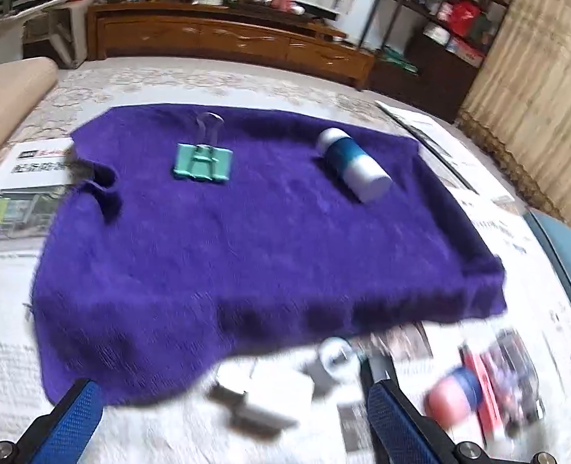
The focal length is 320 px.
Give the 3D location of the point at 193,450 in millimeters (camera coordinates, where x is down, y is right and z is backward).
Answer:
(101, -41, -120)

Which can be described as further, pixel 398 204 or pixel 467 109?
pixel 467 109

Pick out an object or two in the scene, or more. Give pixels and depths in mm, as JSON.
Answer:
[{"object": "green binder clip", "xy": [201, 163], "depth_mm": 246}, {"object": "white-and-blue bottle", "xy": [352, 163], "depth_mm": 284}, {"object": "purple towel", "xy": [241, 252], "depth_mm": 208}]

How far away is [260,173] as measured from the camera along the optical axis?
0.276 meters

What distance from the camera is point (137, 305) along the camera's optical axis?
126mm

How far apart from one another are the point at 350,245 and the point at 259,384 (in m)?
0.143

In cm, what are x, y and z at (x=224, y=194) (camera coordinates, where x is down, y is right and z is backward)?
(-3.0, -4.6, -24.4)

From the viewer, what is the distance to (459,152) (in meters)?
0.568

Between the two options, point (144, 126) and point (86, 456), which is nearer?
point (86, 456)

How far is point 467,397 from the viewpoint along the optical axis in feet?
0.544

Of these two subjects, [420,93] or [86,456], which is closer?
[86,456]

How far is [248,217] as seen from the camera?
0.233m

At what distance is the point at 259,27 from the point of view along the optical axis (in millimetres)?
1699

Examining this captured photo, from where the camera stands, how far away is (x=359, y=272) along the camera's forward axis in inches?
9.01

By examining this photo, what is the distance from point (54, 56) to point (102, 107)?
5.877 ft

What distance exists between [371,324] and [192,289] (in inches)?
4.37

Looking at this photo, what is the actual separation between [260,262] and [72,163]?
19.0 centimetres

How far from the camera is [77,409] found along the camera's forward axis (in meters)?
0.072
